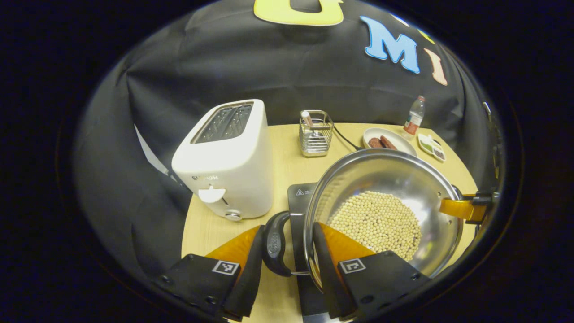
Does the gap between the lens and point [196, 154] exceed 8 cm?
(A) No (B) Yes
(B) Yes

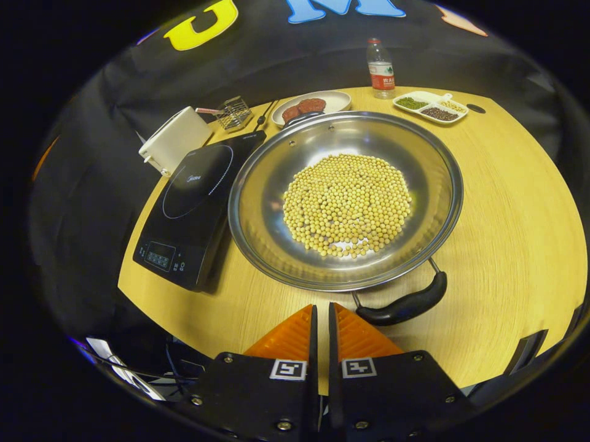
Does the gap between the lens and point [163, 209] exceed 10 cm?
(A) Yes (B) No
(A) Yes

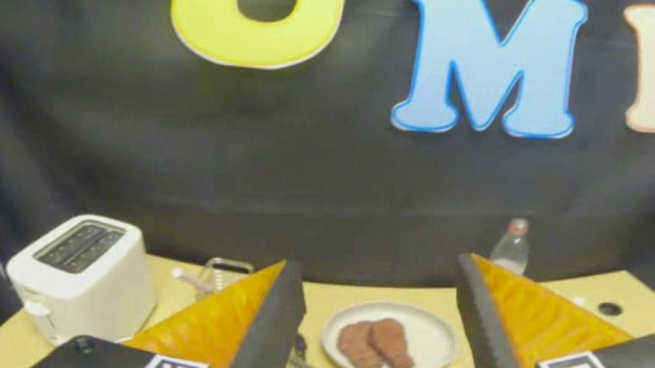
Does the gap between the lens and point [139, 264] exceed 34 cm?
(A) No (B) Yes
(B) Yes

